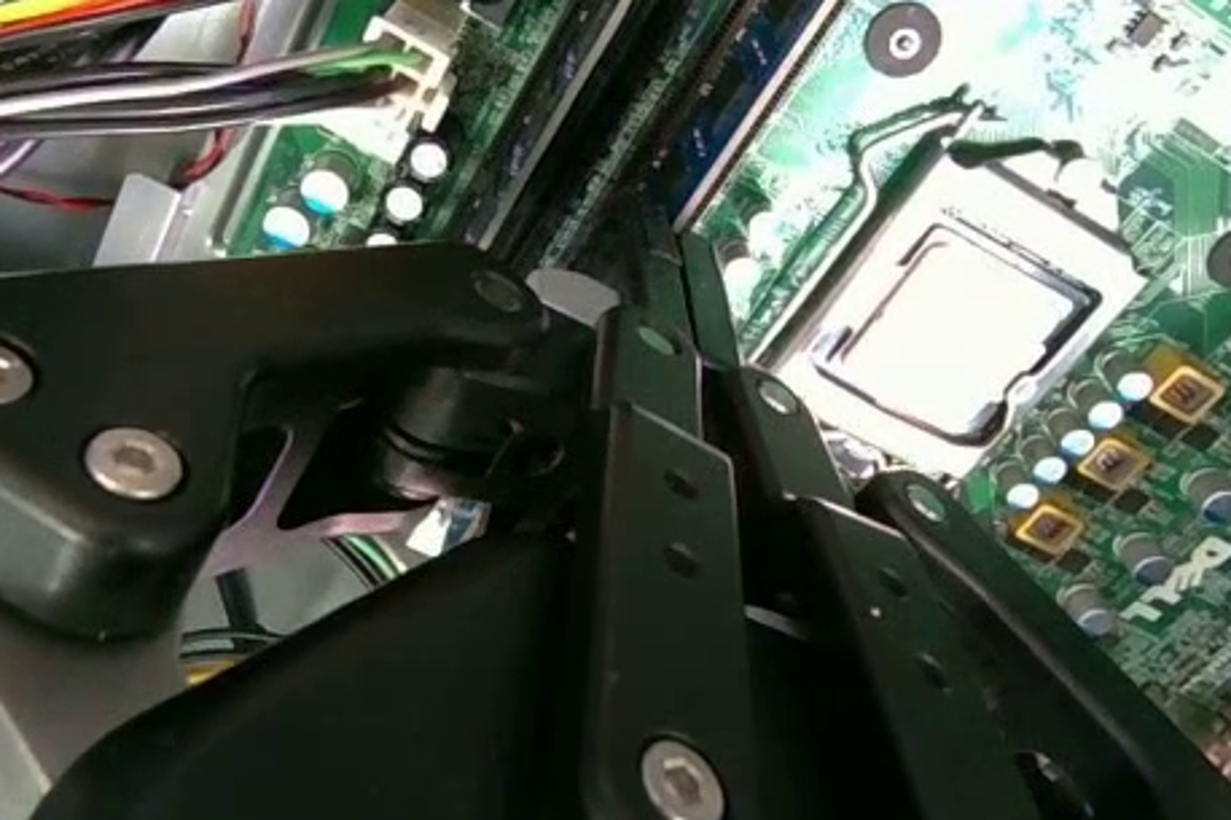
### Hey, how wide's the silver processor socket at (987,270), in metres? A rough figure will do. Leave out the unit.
0.06

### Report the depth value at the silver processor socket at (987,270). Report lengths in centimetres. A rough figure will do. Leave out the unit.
18

